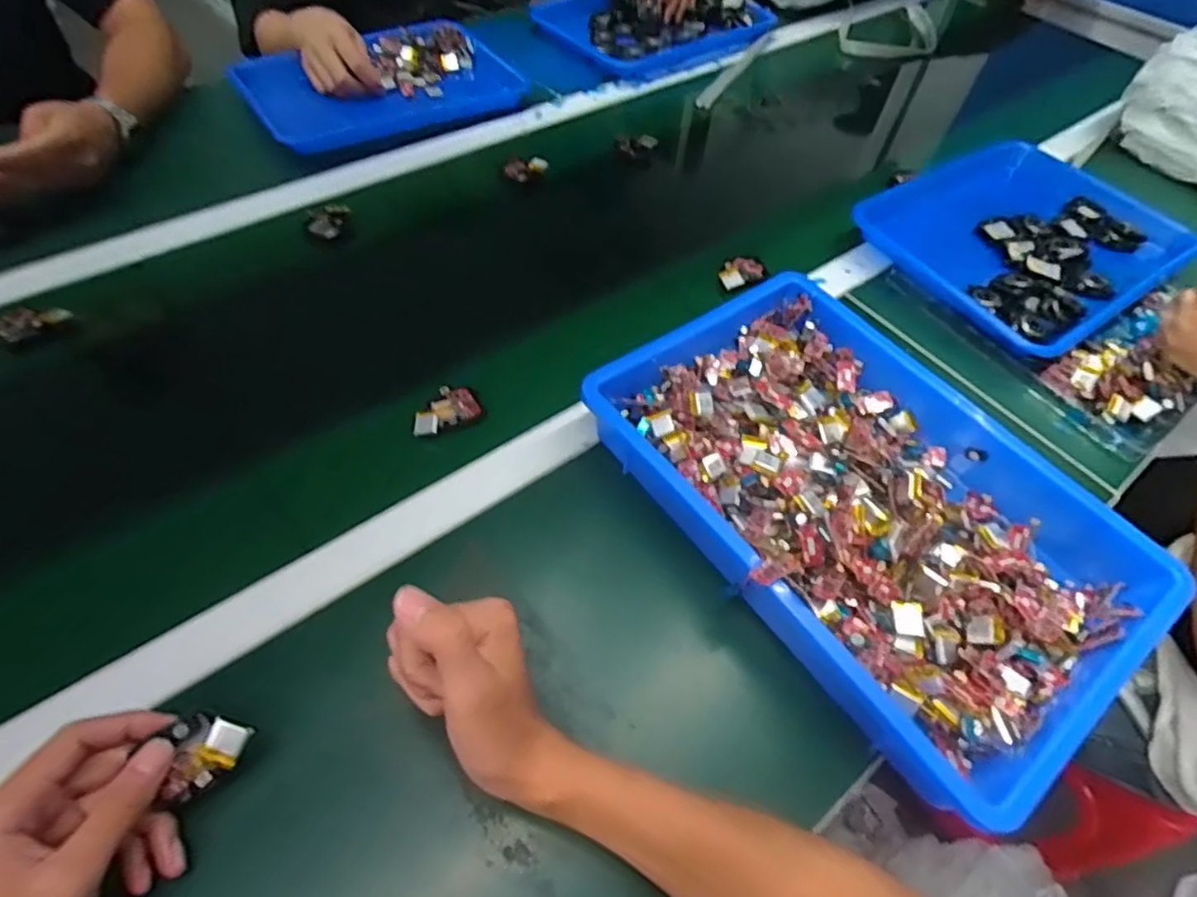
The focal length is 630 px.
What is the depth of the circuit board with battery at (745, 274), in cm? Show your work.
Endpoints: (718, 279), (764, 264)
True size: about 5.0 cm
Apparent size = sqrt((764 - 718)^2 + (279 - 264)^2) = 48 px
Distance from the camera = focal length * true size / apparent size = 630 * 5.0 / 48 = 65.6 cm
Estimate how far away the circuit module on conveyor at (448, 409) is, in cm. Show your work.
Endpoints: (412, 433), (483, 408)
True size: about 6.3 cm
Apparent size = sqrt((483 - 412)^2 + (433 - 408)^2) = 75 px
Distance from the camera = focal length * true size / apparent size = 630 * 6.3 / 75 = 52.9 cm
